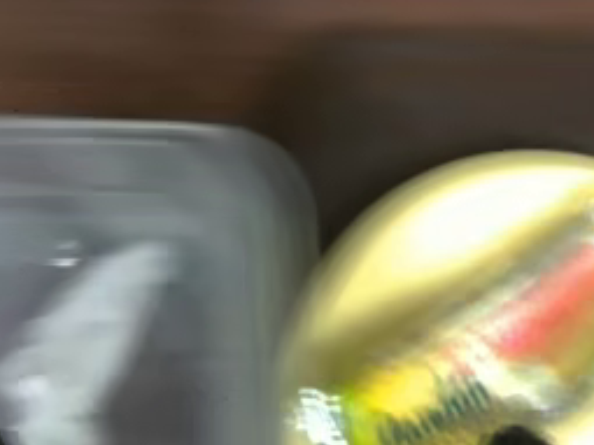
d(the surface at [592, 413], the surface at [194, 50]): 18.6cm.
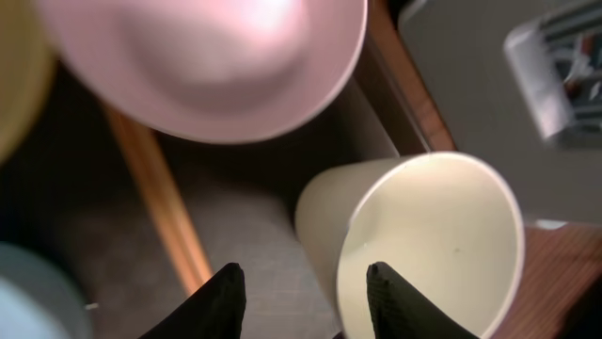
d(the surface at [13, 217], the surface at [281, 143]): 12.8cm.
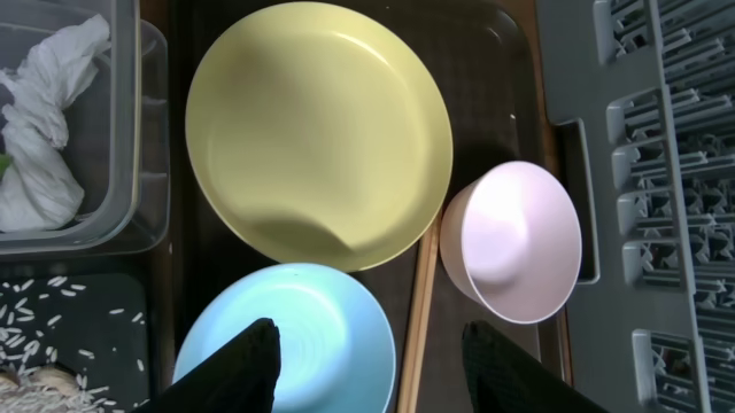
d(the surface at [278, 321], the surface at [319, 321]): 2.8cm.
